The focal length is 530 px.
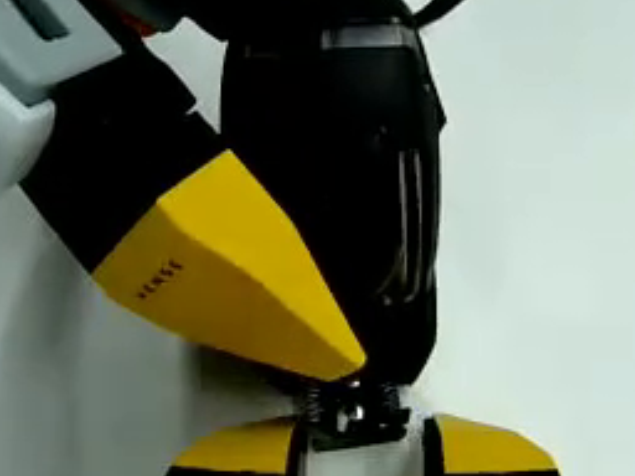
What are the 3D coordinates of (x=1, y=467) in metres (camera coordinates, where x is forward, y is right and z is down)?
(0.132, -0.099, 0.075)

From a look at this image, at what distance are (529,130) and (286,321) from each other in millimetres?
155

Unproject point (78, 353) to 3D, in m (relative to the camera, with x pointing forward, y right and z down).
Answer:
(0.157, -0.078, 0.039)

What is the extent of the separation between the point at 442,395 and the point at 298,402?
4.0 cm

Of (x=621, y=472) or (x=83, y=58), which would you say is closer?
(x=83, y=58)

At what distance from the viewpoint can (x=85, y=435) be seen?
14.0 cm

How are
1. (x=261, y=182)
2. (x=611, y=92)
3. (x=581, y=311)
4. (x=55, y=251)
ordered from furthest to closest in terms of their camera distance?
(x=611, y=92)
(x=55, y=251)
(x=581, y=311)
(x=261, y=182)

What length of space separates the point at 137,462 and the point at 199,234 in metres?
0.094

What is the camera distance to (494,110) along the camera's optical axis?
0.209m

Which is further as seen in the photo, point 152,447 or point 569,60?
point 569,60

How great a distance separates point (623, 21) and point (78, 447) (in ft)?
1.090

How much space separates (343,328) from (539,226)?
0.106 m

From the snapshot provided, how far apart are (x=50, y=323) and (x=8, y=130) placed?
11.9cm

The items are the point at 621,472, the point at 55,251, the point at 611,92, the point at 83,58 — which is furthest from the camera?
the point at 611,92

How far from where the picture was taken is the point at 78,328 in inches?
6.37

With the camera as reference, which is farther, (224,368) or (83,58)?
(224,368)

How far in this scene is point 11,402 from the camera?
0.146 m

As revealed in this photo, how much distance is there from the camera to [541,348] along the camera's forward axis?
147 millimetres

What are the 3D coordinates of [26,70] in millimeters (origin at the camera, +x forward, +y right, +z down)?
(65, -43, -22)

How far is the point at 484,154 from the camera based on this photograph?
0.638 feet

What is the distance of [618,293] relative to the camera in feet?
0.504

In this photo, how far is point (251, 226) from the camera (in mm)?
87

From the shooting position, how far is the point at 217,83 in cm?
23.5
